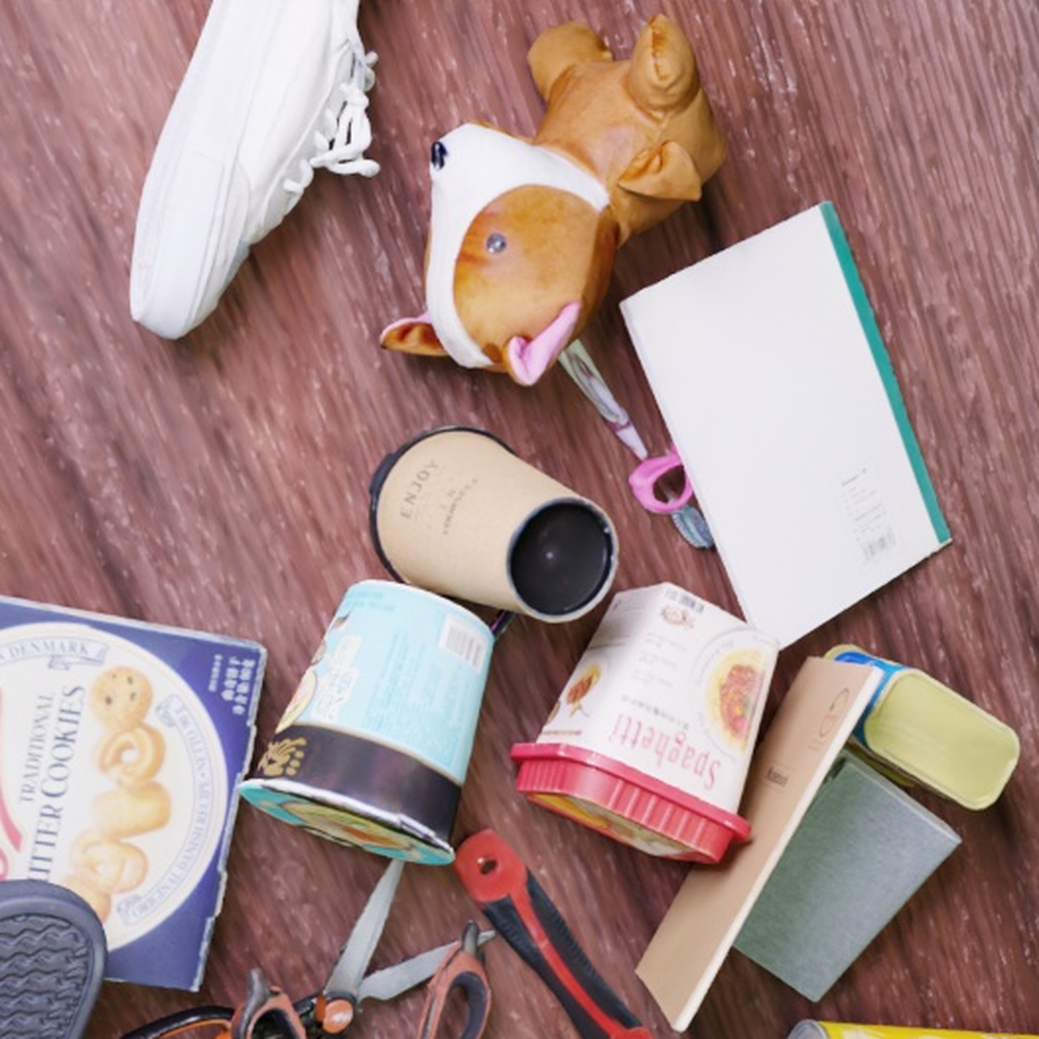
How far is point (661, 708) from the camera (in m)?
0.909
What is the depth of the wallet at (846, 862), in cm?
104.4
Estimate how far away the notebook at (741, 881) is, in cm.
97.1
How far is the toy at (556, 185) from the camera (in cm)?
88.5
